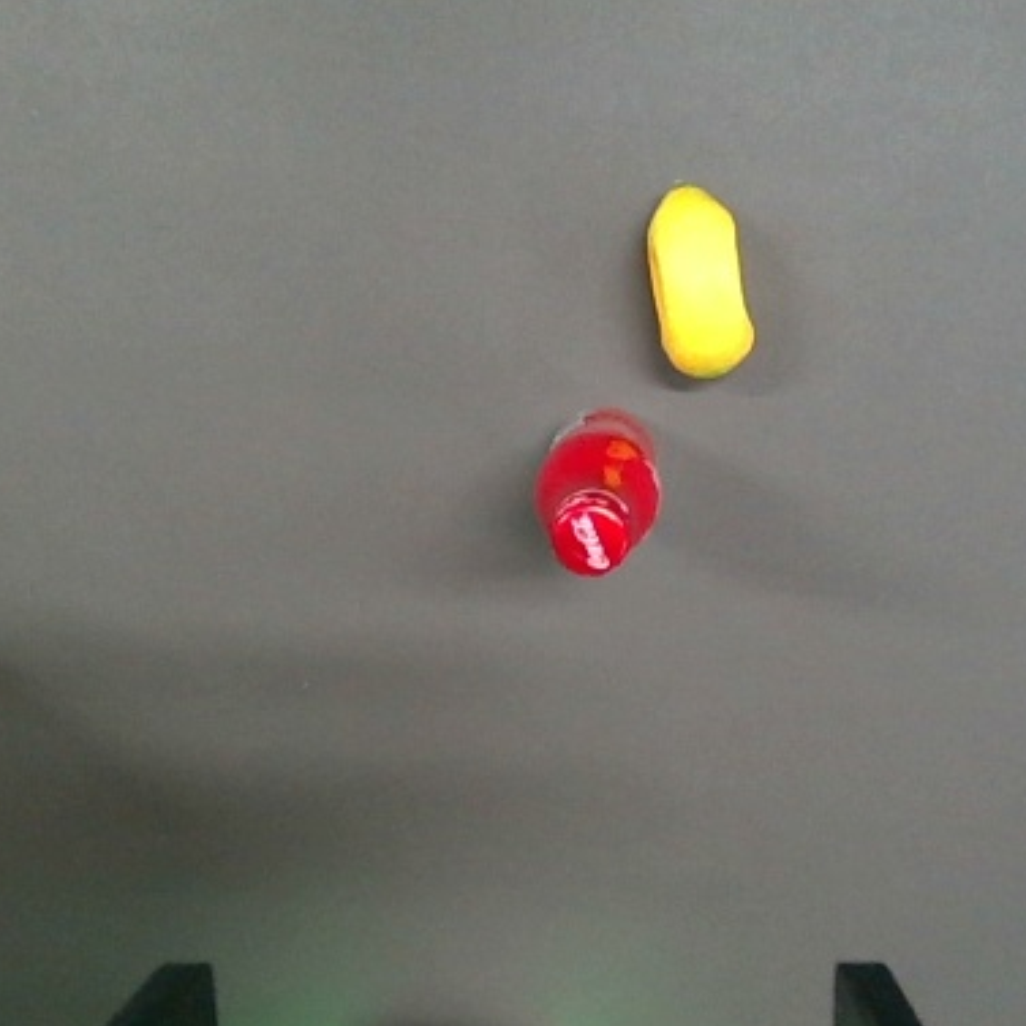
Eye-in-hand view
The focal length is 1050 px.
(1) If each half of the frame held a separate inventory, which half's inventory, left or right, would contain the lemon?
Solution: right
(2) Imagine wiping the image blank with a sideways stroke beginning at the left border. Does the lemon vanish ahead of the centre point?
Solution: no
